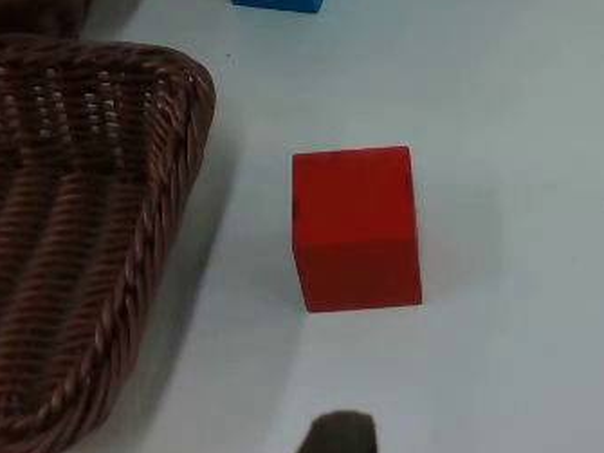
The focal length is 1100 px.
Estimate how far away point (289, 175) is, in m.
0.518
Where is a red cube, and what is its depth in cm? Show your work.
Position in the image: (352, 195)
Endpoints: (348, 150), (359, 307)
Size in pixels = sqrt((359 - 348)**2 + (307 - 150)**2) = 157 px
True size ~ 6.6 cm
Distance from the camera = focal length * true size / size in pixels = 1100 * 6.6 / 157 = 46.2 cm
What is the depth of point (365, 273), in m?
0.446
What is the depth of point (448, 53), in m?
0.566
